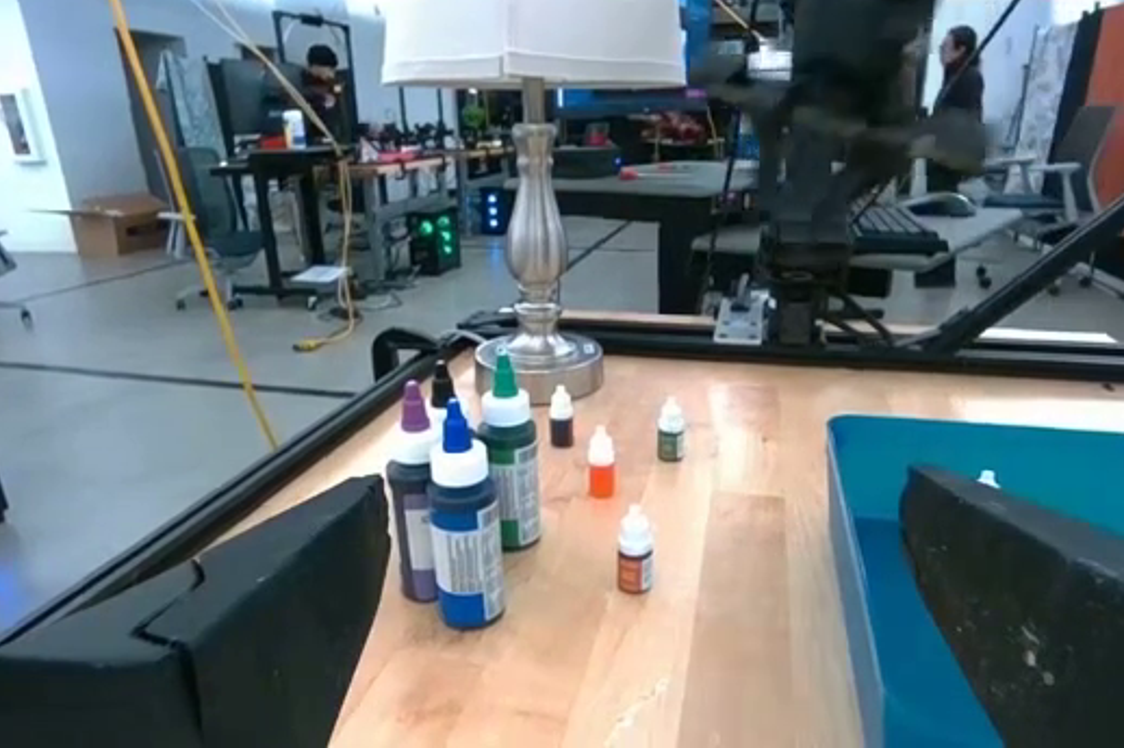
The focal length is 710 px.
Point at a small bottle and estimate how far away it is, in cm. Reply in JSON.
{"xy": [634, 540], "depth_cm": 38.3}
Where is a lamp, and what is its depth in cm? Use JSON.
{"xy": [493, 29], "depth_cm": 47.0}
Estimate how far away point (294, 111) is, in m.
3.654
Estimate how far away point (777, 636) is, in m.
0.345
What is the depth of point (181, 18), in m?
4.735
